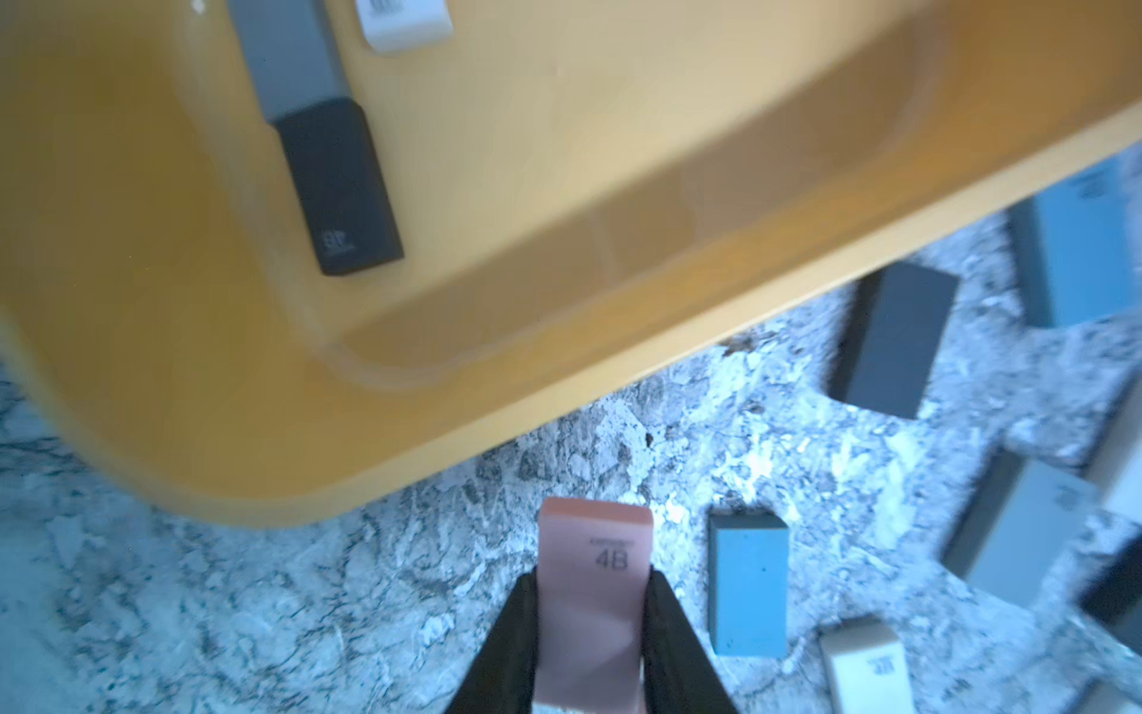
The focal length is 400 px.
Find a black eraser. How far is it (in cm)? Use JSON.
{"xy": [340, 185], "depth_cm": 12.0}
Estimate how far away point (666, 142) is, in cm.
12.4
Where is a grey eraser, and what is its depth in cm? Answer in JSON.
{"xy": [290, 55], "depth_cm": 11.6}
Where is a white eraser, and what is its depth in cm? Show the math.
Pixel: (401, 25)
Edge pixels: (360, 26), (452, 26)
Size in the image = 452 - 360 = 92 px
True size ≈ 2.6 cm
Distance = focal length × true size / size in the image = 400 × 2.6 / 92 = 11.3 cm
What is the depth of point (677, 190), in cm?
12.5
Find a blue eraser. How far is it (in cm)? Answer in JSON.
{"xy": [749, 583], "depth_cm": 13.4}
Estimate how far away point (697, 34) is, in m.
0.12
